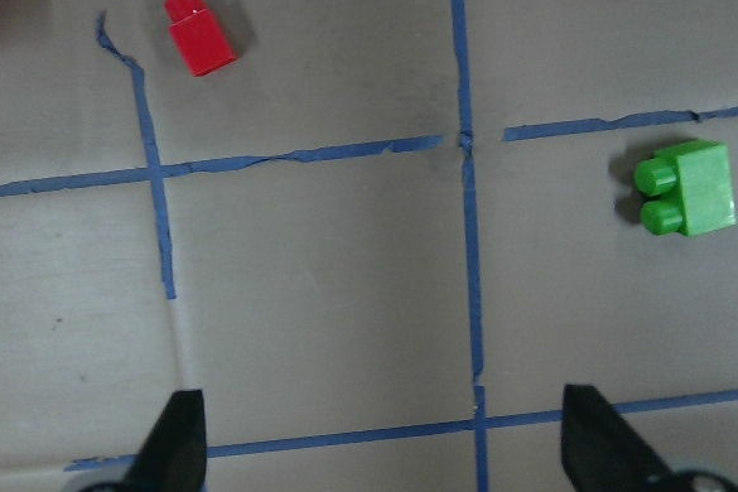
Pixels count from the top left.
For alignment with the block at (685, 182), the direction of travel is right.
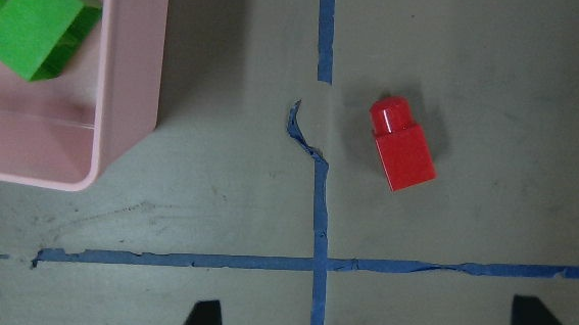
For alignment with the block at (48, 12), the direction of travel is left.
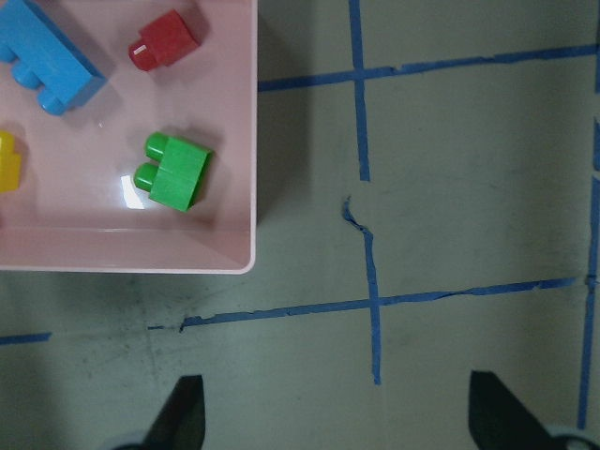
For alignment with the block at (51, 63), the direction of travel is left.
